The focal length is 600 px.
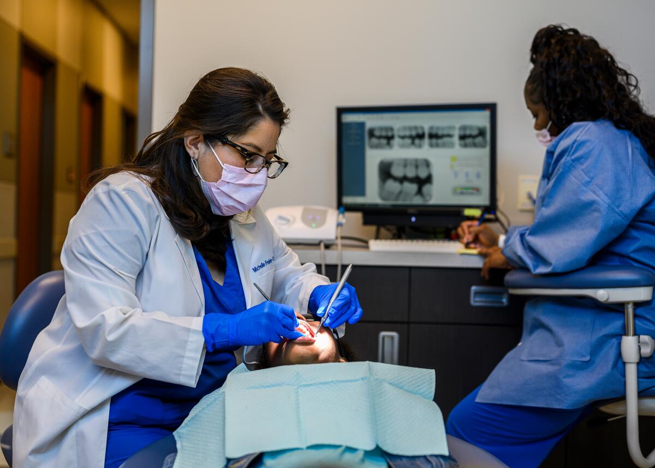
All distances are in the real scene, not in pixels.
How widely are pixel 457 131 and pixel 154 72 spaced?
4.14 feet

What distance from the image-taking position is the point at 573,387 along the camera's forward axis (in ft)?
4.52

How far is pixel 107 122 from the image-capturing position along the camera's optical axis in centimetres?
575

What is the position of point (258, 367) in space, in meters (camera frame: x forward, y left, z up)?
(1.17, 0.13, -0.26)

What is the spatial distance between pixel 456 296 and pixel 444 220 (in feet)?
1.09

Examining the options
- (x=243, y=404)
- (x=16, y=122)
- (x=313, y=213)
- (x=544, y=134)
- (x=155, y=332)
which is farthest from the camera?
(x=16, y=122)

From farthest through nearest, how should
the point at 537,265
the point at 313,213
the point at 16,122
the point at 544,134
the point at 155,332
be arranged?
1. the point at 16,122
2. the point at 313,213
3. the point at 544,134
4. the point at 537,265
5. the point at 155,332

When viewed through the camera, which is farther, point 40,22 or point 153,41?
point 40,22

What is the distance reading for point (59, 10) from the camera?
4492 mm

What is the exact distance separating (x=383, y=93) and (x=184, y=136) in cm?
135

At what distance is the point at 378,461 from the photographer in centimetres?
77

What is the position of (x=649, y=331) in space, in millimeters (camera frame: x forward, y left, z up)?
(1375, -735, -222)

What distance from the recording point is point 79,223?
109 cm

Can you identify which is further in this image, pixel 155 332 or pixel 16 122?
pixel 16 122

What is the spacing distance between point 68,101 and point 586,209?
4273 mm

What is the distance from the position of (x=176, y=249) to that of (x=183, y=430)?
17.4 inches

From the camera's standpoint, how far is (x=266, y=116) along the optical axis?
125 centimetres

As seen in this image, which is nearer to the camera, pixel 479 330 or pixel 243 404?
pixel 243 404

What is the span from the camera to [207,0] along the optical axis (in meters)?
2.48

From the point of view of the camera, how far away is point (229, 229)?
138 cm

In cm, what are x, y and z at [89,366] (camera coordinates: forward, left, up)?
(108, 43, -24)

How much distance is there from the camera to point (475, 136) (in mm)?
2182

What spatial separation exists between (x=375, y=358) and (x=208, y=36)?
1466 mm
